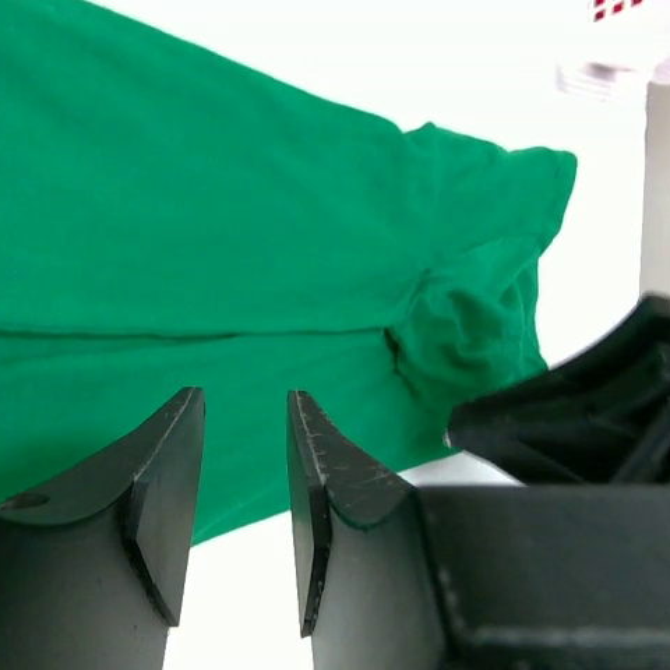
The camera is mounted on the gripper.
1. Find the left/right offset of the green cloth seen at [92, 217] relative to the tips of the gripper. Report lengths in cm.
left 5.8 cm
